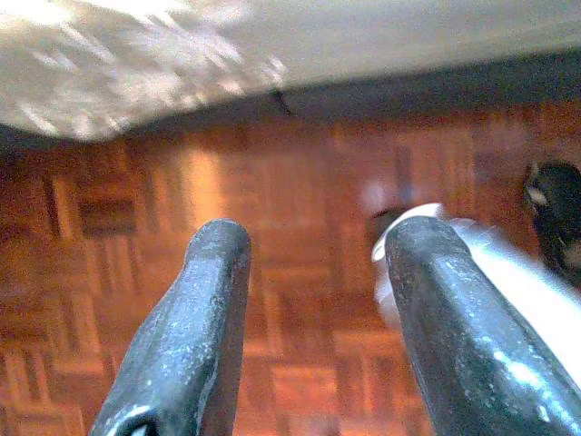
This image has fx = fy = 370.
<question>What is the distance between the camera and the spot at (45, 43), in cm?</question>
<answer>29.4cm, roughly.</answer>
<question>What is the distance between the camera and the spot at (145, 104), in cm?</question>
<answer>41.6cm, roughly.</answer>
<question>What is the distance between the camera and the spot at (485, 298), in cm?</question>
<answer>6.3cm, roughly.</answer>
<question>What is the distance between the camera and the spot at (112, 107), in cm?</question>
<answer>41.7cm, roughly.</answer>
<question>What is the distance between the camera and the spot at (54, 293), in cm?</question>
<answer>85.2cm, roughly.</answer>
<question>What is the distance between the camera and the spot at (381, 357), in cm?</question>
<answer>70.4cm, roughly.</answer>
